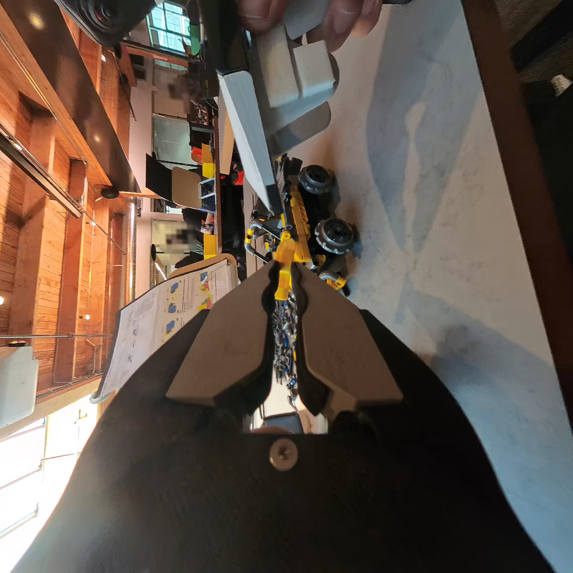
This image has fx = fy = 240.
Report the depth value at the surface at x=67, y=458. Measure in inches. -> 196.2 inches
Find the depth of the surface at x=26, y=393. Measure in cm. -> 250.0 centimeters
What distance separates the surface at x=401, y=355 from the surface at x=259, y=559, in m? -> 0.060 meters
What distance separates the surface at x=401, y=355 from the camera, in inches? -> 3.0 inches
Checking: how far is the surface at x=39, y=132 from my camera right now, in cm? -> 402.1 centimeters
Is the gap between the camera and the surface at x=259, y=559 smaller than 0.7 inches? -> nope
